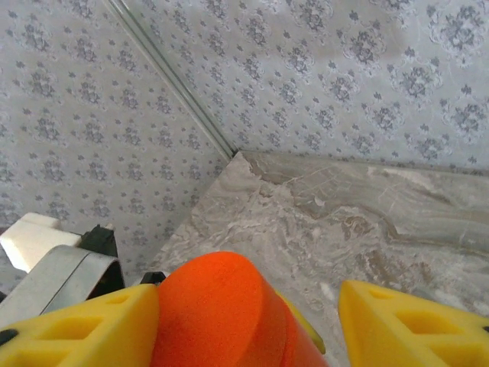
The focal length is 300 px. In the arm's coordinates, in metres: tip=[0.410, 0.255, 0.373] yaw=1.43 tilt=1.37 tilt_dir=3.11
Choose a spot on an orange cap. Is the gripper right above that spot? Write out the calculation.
Orange cap: at (221, 306)
Going straight down, the gripper lands at: (248, 296)
Gap right in the picture ~ -0.003 m
Gap up in the picture ~ -0.007 m
Picture right, in the arm's axes = (cos(yaw), sin(yaw)) = (cos(1.43), sin(1.43)) = (0.140, 0.990)
Picture up, in the arm's axes = (-sin(yaw), cos(yaw)) = (-0.990, 0.140)
Move = gap right * picture right + gap up * picture up = -0.003 * (0.140, 0.990) + (-0.007) * (-0.990, 0.140) = (0.007, -0.004) m
New position = tip + move = (0.410, 0.255) + (0.007, -0.004) = (0.417, 0.251) m
Length of the move = sqrt(0.007**2 + (-0.004)**2) = 0.008 m
Lined up (within 0.02 m)? 0.008 < 0.02, so yes
